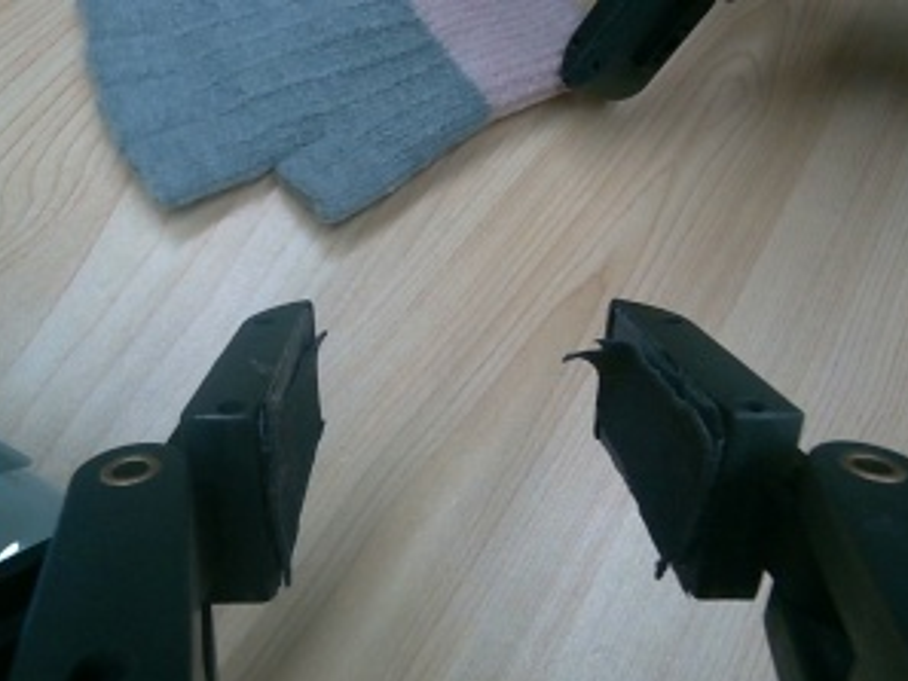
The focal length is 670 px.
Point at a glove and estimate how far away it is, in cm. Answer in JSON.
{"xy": [319, 90], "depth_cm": 20.8}
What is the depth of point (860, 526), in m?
0.063
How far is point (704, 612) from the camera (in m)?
0.168
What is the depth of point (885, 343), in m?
0.205
